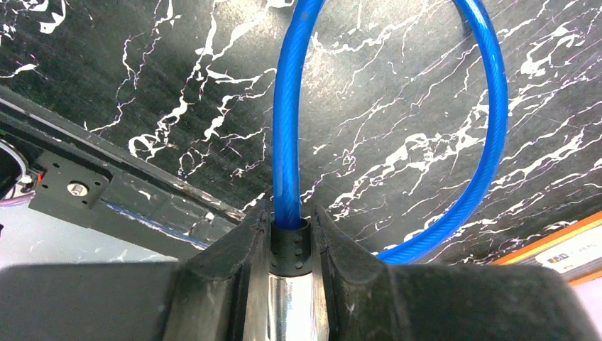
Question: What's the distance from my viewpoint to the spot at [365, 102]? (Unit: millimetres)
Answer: 276 millimeters

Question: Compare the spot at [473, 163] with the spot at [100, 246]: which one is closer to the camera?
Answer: the spot at [473, 163]

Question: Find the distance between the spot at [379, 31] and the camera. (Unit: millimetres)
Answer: 232 millimeters

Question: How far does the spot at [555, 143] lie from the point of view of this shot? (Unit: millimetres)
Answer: 318 millimeters

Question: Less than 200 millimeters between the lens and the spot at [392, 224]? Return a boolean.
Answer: false

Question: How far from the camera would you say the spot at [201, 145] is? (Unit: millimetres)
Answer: 303 millimeters

